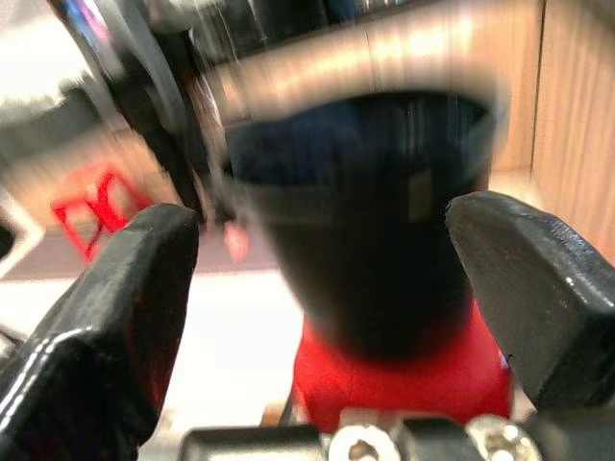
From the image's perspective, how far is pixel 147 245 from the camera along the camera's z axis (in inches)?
2.77

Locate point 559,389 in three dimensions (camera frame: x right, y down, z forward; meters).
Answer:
(0.043, 0.028, 0.066)

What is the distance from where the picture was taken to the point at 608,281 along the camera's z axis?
6.0 cm

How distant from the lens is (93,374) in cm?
6.0

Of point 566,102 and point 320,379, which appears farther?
point 566,102

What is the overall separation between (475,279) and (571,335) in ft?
0.107

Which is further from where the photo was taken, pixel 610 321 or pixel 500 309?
pixel 500 309

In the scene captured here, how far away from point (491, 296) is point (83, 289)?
0.264 feet

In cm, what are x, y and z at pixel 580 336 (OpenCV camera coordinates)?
(4.2, 1.7, 6.0)

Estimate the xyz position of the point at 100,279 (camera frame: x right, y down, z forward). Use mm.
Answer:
(-33, 9, 62)

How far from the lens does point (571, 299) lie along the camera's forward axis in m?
0.061

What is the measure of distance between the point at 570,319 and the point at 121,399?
0.074 meters

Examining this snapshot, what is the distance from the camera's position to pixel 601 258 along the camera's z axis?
66 mm

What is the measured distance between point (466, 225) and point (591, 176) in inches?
41.67

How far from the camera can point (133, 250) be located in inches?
2.69

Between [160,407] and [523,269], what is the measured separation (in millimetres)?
73

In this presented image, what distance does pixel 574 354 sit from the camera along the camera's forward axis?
0.062m

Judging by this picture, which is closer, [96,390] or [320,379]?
[96,390]

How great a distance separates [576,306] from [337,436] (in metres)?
0.042

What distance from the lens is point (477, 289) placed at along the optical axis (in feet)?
0.306

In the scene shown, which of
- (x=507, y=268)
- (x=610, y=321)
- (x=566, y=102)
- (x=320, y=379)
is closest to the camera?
(x=610, y=321)

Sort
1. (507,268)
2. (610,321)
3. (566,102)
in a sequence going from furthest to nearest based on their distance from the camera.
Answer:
(566,102) → (507,268) → (610,321)

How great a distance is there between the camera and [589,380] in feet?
0.201
